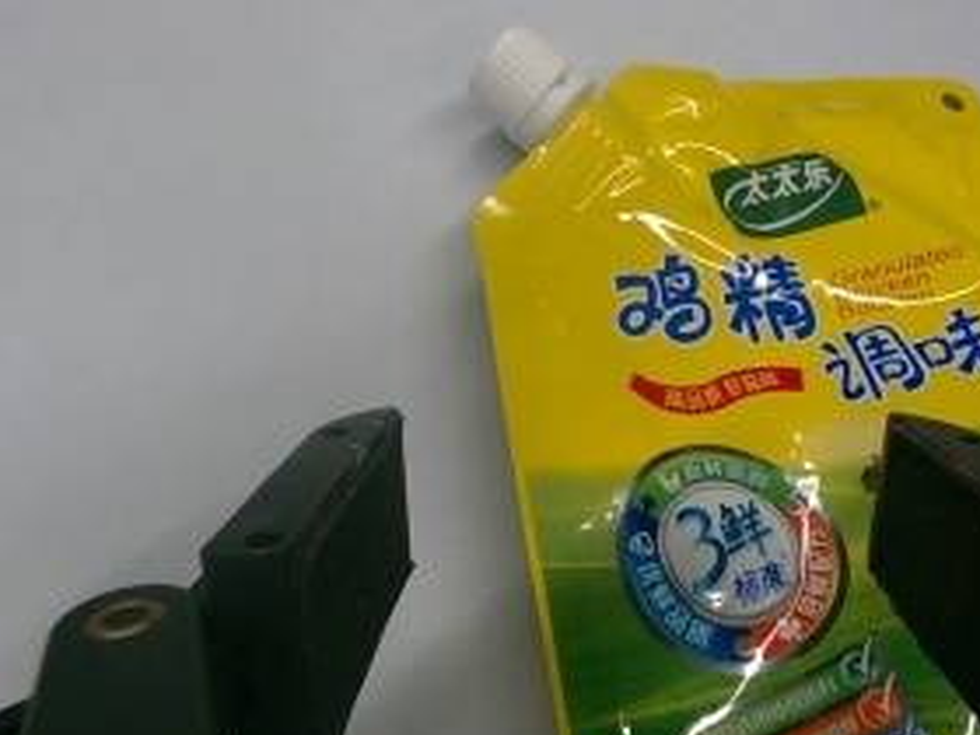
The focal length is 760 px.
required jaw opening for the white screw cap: 2.2 cm.
